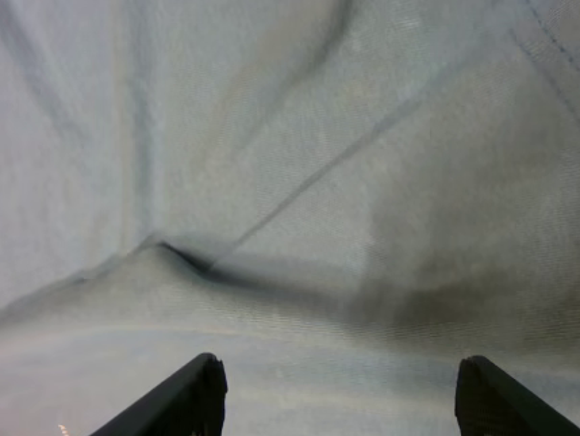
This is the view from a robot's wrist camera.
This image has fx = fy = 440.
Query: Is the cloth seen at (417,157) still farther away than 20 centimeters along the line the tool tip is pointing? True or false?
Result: false
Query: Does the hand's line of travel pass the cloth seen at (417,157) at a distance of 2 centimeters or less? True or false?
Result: false
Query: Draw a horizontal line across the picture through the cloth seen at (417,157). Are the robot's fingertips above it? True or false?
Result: false
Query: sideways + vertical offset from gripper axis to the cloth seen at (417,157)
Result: right: 2.4 centimeters and up: 3.1 centimeters
